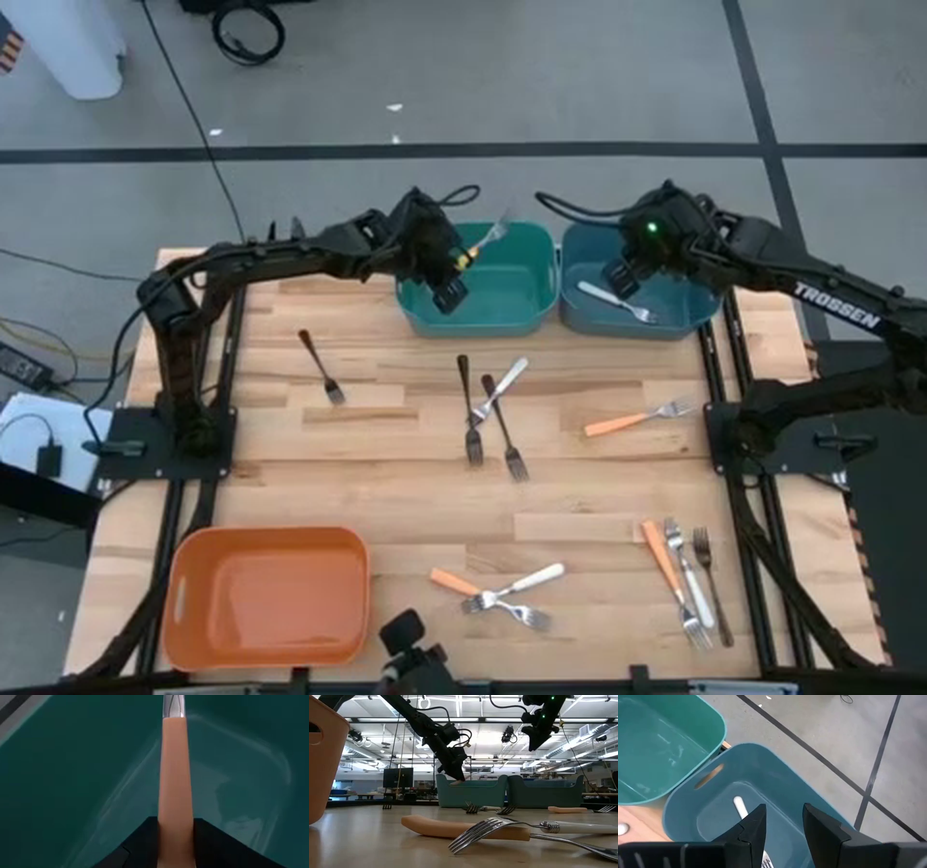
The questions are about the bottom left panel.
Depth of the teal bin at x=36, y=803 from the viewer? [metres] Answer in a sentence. The camera sees the teal bin at x=36, y=803 at a depth of 0.141 metres.
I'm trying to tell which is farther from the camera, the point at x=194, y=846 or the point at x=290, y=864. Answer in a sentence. Given the point at x=194, y=846 and the point at x=290, y=864, the farther one from the lens is the point at x=290, y=864.
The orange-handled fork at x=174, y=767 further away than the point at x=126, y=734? no
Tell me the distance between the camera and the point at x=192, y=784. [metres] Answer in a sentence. The point at x=192, y=784 has a depth from the camera of 0.226 metres.
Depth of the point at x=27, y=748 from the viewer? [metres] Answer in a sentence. In this image, the depth of the point at x=27, y=748 is roughly 0.119 metres.
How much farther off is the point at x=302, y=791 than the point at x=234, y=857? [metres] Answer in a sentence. The front-to-back separation from the point at x=234, y=857 back to the point at x=302, y=791 is 0.140 metres.
